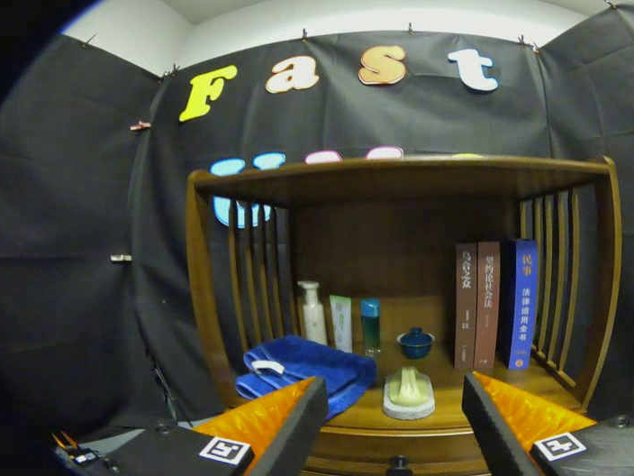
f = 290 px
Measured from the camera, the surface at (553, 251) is 39 centimeters away.
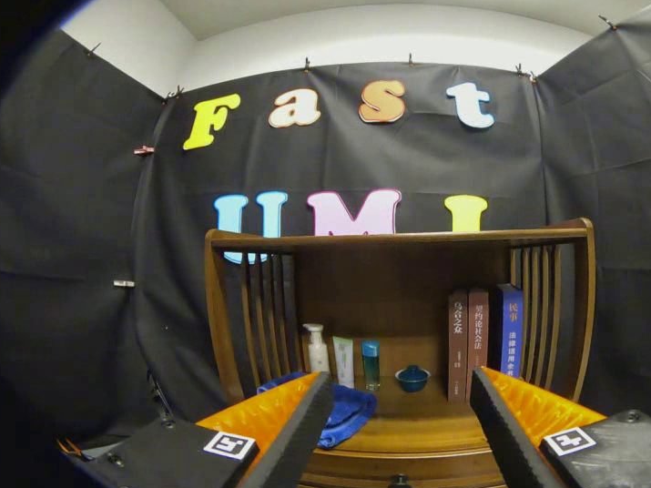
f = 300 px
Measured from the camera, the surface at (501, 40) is 107 centimeters away.
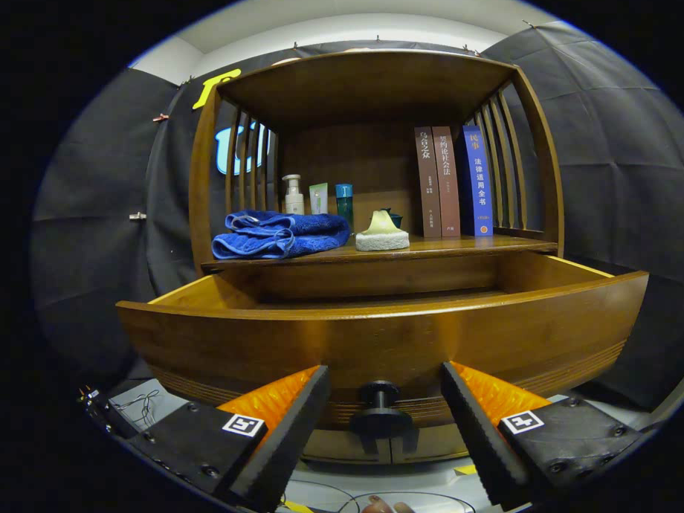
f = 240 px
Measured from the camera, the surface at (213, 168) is 93 centimeters away.
